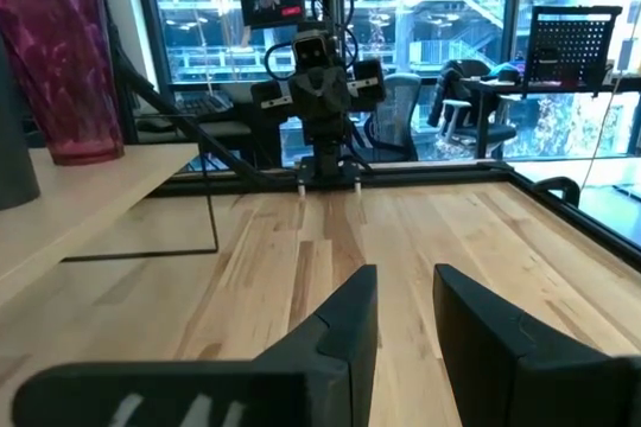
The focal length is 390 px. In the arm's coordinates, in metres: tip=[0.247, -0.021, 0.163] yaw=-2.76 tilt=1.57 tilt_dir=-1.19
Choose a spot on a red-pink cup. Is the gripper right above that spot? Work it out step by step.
Red-pink cup: at (74, 82)
Going straight down, the gripper lands: below the image
Error right in the image ≈ -0.290 m
Error up in the image ≈ 0.284 m
Image right, in the arm's axes = (cos(yaw), sin(yaw)) = (cos(-2.76), sin(-2.76)) = (-0.928, -0.372)
Image up, in the arm's axes = (-sin(yaw), cos(yaw)) = (0.372, -0.928)
Move = error right × image right + error up × image up = -0.290 × (-0.928, -0.372) + 0.284 × (0.372, -0.928) = (0.375, -0.156) m
Target = tip + move = (0.247, -0.021) + (0.375, -0.156) = (0.622, -0.177) m
Distance to move = √(0.375² + (-0.156)²) = 0.406 m
Lined up (within 0.02 m)? 0.406 ≥ 0.02, so no
